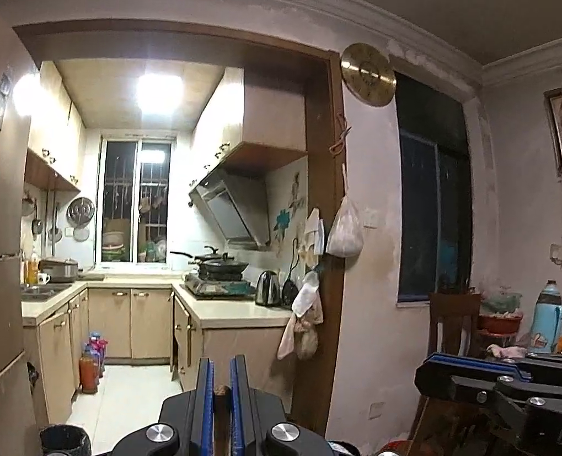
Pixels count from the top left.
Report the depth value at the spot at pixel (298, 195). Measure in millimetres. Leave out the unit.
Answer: 1945
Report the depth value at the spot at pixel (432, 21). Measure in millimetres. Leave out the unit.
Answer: 1667
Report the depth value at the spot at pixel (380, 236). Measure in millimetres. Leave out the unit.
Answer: 1609
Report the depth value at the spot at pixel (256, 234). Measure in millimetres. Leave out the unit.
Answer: 2273
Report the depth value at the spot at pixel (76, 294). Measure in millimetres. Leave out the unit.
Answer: 2162
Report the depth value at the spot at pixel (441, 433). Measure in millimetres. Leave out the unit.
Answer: 1506
